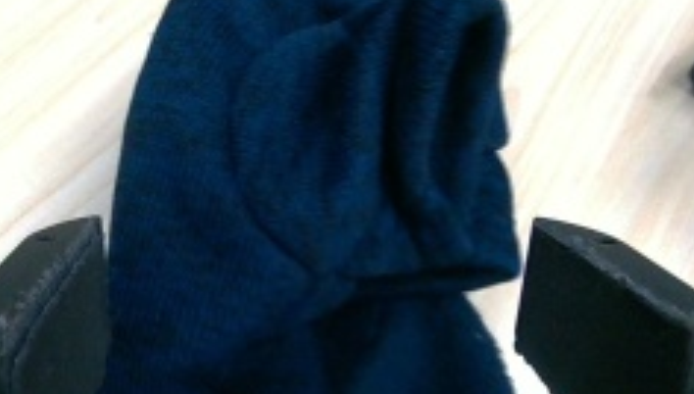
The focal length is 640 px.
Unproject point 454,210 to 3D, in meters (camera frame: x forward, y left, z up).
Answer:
(0.224, -0.035, -0.005)

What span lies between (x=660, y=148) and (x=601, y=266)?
0.845 ft

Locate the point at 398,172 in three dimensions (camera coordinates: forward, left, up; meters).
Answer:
(0.219, -0.016, 0.008)

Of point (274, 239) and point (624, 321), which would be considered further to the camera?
point (274, 239)

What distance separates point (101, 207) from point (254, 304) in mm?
105

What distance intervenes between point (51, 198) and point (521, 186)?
0.21 m

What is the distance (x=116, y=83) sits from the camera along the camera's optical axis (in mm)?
292

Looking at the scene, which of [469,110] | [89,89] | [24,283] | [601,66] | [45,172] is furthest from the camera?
[601,66]

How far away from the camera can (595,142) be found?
315 millimetres

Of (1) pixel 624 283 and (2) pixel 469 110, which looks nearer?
(1) pixel 624 283

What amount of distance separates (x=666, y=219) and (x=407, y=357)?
14.5cm

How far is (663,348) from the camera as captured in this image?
0.08m

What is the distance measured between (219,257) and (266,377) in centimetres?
4.2

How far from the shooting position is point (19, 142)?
0.886ft

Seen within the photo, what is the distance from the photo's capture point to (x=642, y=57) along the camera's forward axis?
13.58 inches

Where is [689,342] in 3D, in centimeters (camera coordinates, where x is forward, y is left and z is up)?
(7.4, -3.7, -1.6)

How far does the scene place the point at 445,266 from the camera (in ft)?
0.74

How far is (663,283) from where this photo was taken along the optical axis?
8.4 centimetres

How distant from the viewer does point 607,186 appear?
0.998 ft

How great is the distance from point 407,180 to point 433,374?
70mm

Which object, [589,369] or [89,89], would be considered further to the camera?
[89,89]

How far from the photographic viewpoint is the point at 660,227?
11.72 inches

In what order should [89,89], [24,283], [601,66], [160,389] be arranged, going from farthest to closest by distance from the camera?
[601,66]
[89,89]
[160,389]
[24,283]
